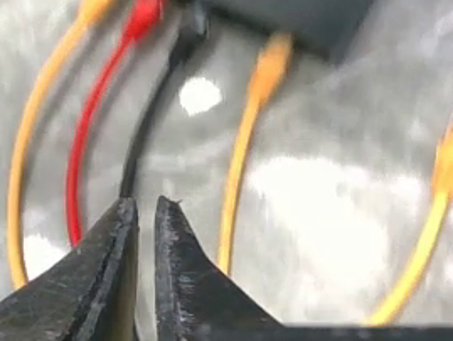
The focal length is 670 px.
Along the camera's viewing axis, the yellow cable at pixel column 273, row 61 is 322 mm out.
